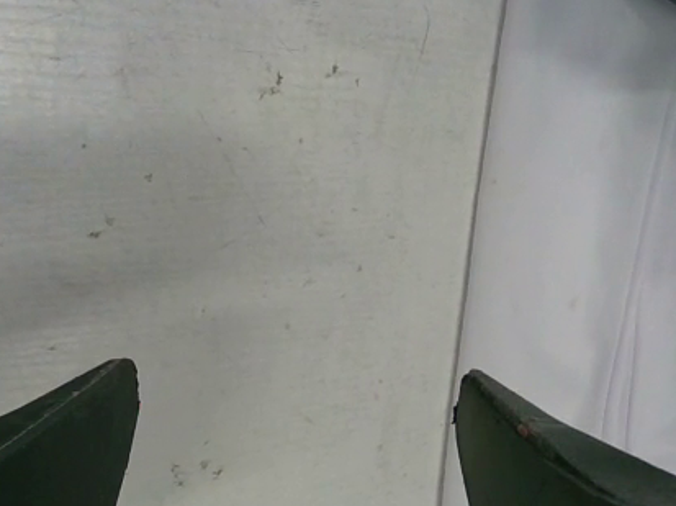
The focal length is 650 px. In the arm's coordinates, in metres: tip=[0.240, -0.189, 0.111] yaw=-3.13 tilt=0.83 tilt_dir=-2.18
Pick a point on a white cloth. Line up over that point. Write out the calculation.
White cloth: pixel (655, 282)
Spot straight below the gripper: (161, 297)
Error right in the image: about 0.300 m
Error up in the image: about -0.026 m (as if seen from straight overhead; perspective puts the point's pixel above the landing spot)
Image right, in the arm's axes = (cos(yaw), sin(yaw)) = (cos(-3.13), sin(-3.13)) = (-1.000, -0.012)
Image up, in the arm's axes = (-sin(yaw), cos(yaw)) = (0.012, -1.000)
Move = error right * image right + error up * image up = 0.300 * (-1.000, -0.012) + (-0.026) * (0.012, -1.000) = (-0.300, 0.022) m
Goal = tip + move = (0.240, -0.189) + (-0.300, 0.022) = (-0.060, -0.167) m
Distance to move = sqrt((-0.300)^2 + 0.022^2) = 0.301 m
Lined up to begin with (within 0.02 m)? 0.301 >= 0.02, so no
